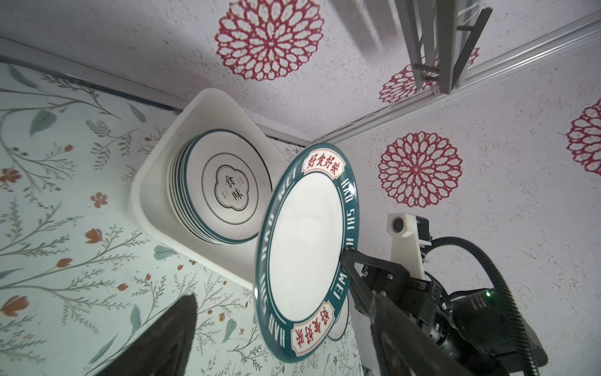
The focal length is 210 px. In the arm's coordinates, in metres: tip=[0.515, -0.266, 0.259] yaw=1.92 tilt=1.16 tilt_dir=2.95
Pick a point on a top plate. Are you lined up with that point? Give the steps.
Top plate: at (310, 226)
Where the gripper would land, going straight down: (120, 297)
Error right in the picture ≈ 0.079 m
Error up in the picture ≈ 0.056 m
Picture right, in the arm's axes = (cos(yaw), sin(yaw)) = (cos(1.92), sin(1.92)) = (-0.342, 0.940)
Picture up, in the arm's axes = (-sin(yaw), cos(yaw)) = (-0.940, -0.342)
Move = error right · picture right + error up · picture up = 0.079 · (-0.342, 0.940) + 0.056 · (-0.940, -0.342) = (-0.080, 0.055) m
Goal = tip + move = (0.515, -0.266) + (-0.080, 0.055) = (0.435, -0.211) m
Distance to move = √((-0.080)² + 0.055²) = 0.097 m
Lined up (within 0.02 m)? 0.097 ≥ 0.02, so no
